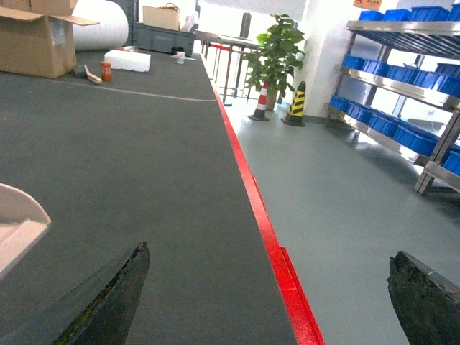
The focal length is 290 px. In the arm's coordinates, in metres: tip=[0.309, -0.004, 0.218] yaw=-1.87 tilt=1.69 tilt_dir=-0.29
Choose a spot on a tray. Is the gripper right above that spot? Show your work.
Tray: at (18, 216)
Where the gripper would land: below the picture
Gap right in the picture ≈ -0.191 m
Gap up in the picture ≈ 0.128 m
Picture right, in the arm's axes = (cos(yaw), sin(yaw)) = (cos(-1.87), sin(-1.87)) = (-0.295, -0.956)
Picture up, in the arm's axes = (-sin(yaw), cos(yaw)) = (0.956, -0.295)
Move = gap right * picture right + gap up * picture up = -0.191 * (-0.295, -0.956) + 0.128 * (0.956, -0.295) = (0.179, 0.145) m
New position = tip + move = (0.309, -0.004) + (0.179, 0.145) = (0.488, 0.141) m
Distance to move = sqrt(0.179^2 + 0.145^2) = 0.230 m
Lined up (within 0.02 m)? 0.230 >= 0.02, so no
